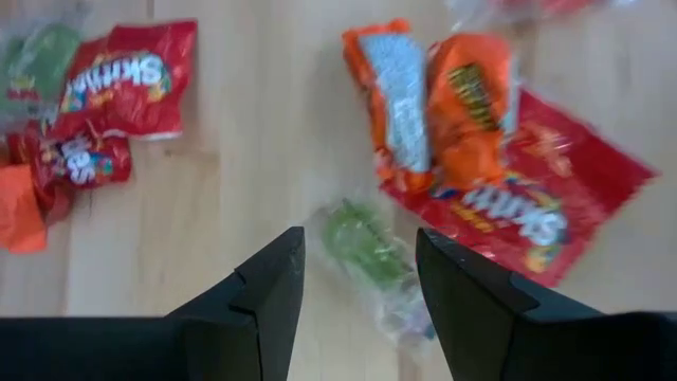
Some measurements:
| forward distance from the gripper tips along the gripper's axis to the green candy at pixel (364, 246) | 4 centimeters |
